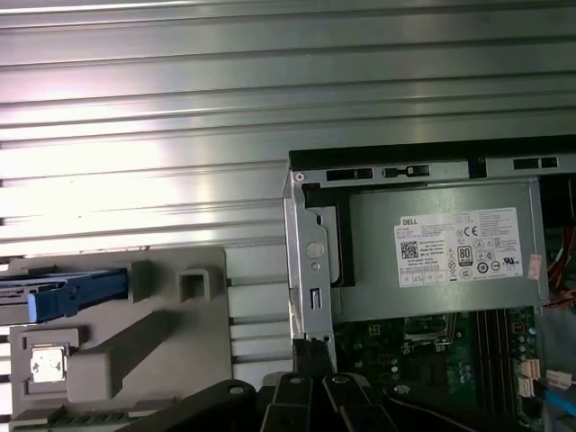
the ribbed table near (181, 118) depth value: 15 inches
range to the disk near (76, 288): 9 inches
the grey fixture near (163, 334) depth (from camera): 14 inches
